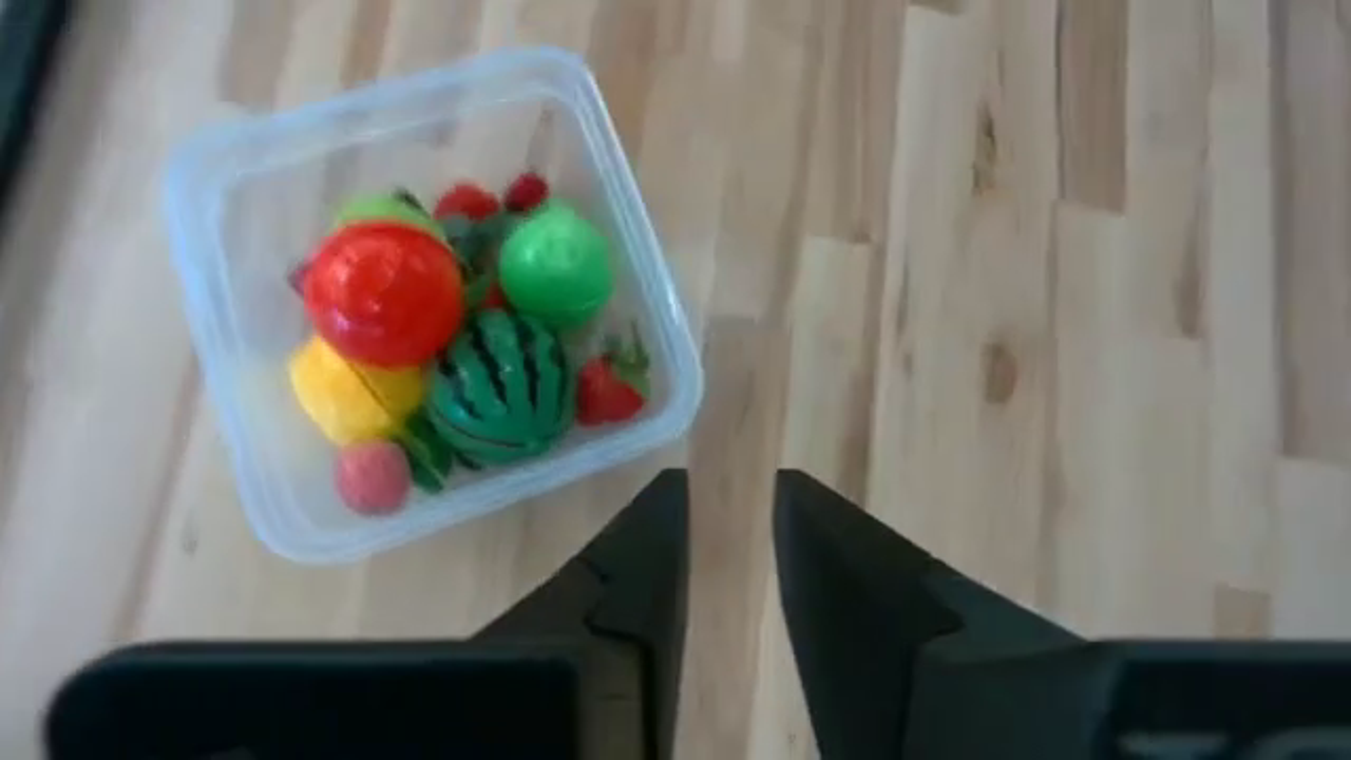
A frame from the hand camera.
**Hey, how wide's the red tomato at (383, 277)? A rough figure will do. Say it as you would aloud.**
five centimetres

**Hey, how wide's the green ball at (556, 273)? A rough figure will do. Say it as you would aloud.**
five centimetres

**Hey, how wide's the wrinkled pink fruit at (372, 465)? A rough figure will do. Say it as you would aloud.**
three centimetres

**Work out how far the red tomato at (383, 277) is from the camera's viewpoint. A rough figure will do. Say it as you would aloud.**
twenty-three centimetres

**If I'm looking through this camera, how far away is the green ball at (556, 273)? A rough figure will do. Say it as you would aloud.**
twenty-seven centimetres

